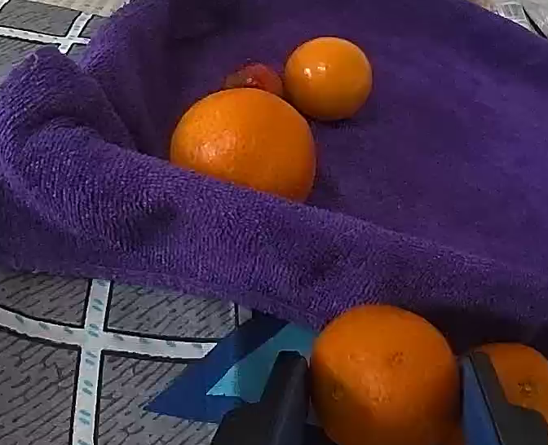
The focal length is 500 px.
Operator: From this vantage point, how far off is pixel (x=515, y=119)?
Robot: 9.9 in
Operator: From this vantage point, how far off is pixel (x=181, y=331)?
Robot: 5.2 in
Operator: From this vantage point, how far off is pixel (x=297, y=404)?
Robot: 4.0 in
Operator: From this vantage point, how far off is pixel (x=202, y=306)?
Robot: 5.4 in
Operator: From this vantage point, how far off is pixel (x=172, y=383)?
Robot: 4.8 in
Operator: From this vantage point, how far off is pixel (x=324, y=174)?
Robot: 7.0 in
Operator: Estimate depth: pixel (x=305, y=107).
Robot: 7.4 in
